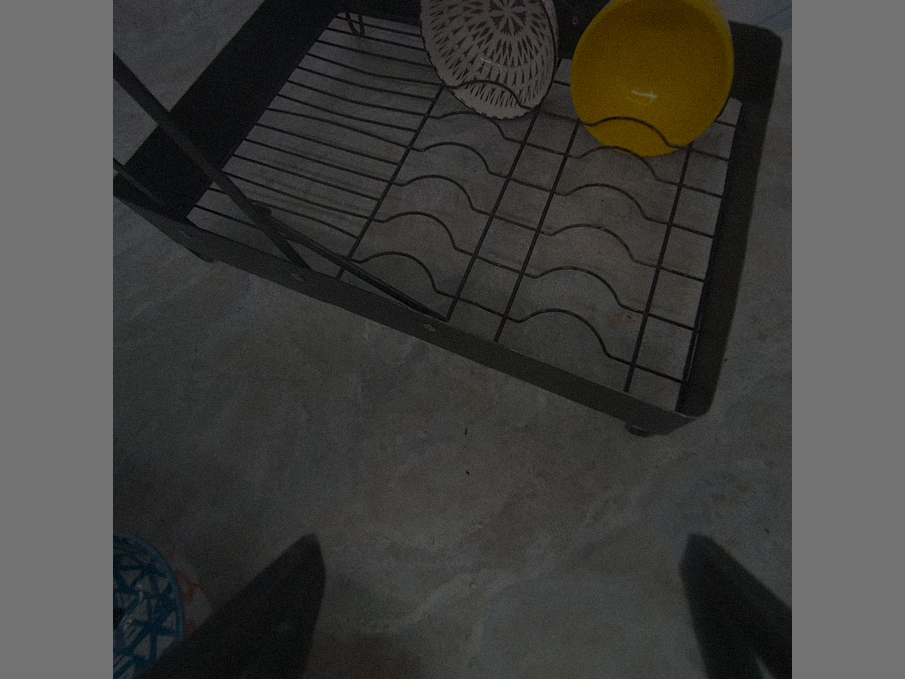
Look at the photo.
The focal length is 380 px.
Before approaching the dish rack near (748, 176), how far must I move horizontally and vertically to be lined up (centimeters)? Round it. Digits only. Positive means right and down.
(16, -7)
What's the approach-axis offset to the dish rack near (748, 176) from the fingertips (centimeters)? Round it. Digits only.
20
